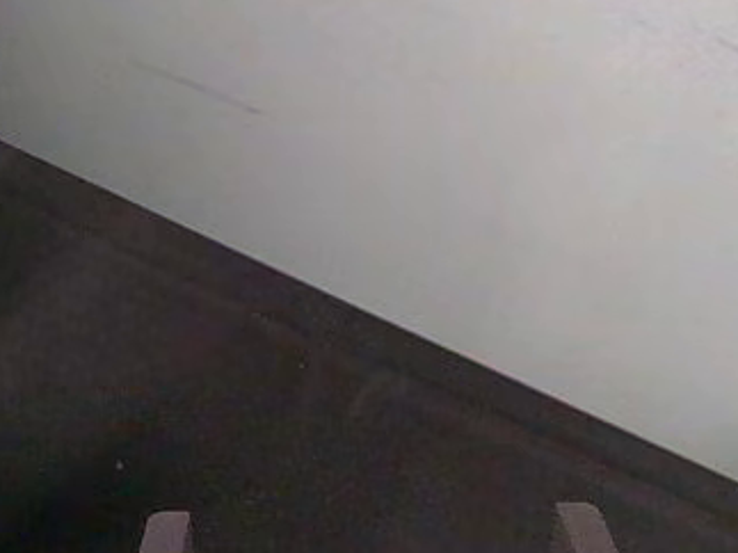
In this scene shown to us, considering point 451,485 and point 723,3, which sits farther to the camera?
point 723,3

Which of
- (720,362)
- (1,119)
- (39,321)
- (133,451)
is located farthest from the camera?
(1,119)

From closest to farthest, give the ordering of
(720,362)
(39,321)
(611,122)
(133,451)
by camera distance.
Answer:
(133,451), (39,321), (611,122), (720,362)

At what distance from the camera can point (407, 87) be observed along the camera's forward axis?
684 millimetres

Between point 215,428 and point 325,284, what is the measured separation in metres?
0.45

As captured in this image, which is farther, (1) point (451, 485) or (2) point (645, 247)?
(2) point (645, 247)

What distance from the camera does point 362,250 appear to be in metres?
0.76

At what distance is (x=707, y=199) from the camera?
0.66 metres

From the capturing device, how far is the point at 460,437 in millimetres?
379

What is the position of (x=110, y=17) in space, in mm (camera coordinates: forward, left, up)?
(720, 214, 215)

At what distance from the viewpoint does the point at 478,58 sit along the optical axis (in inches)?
26.02

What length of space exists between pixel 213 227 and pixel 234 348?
1.385ft

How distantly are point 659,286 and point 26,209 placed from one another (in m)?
0.48

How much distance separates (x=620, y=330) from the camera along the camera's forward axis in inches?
28.63

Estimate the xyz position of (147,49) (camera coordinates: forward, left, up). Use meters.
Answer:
(0.724, 0.184, 0.189)

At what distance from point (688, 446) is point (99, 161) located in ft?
1.81

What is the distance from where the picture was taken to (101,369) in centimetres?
33.6

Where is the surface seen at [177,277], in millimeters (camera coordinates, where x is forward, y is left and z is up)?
(401, 86, 0)

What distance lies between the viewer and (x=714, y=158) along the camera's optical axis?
2.133ft

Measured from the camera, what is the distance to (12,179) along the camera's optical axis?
16.25 inches

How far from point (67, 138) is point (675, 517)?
601 mm

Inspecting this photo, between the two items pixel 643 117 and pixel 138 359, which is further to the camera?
pixel 643 117

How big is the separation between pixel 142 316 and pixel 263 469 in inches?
3.51
